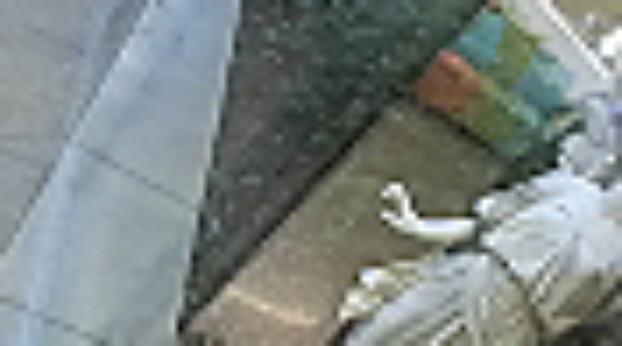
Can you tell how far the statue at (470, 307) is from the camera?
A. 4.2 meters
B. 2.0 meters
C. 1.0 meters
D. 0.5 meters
C. 1.0 meters
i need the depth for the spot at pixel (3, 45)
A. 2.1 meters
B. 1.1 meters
A. 2.1 meters
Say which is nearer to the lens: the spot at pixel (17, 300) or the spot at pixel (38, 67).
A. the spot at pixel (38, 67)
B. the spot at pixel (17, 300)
B. the spot at pixel (17, 300)
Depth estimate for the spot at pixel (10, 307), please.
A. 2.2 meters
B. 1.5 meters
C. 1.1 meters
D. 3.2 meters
B. 1.5 meters
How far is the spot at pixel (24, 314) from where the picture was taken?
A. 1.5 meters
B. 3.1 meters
A. 1.5 meters
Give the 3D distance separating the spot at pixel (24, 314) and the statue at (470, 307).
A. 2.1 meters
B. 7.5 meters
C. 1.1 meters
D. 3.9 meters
C. 1.1 meters
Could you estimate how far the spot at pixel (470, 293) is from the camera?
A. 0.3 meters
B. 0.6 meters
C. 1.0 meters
C. 1.0 meters
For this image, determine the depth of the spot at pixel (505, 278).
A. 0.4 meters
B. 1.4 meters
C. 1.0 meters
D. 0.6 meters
C. 1.0 meters
